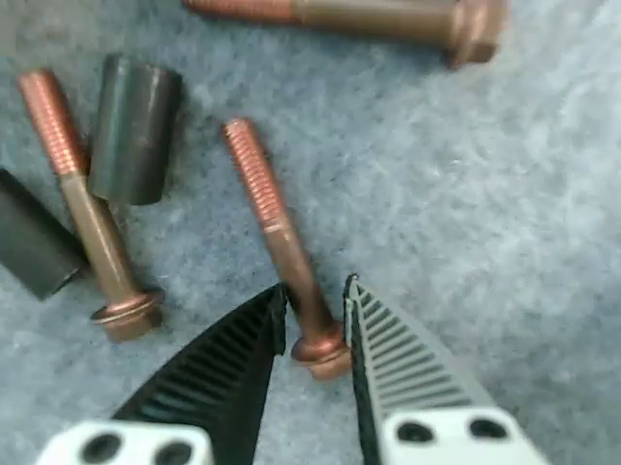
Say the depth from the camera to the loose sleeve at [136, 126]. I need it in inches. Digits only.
4.4

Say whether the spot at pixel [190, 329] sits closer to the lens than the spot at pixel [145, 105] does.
No

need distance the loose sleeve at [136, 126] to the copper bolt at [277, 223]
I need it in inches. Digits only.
1.7

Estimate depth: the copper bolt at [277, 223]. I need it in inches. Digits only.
4.8

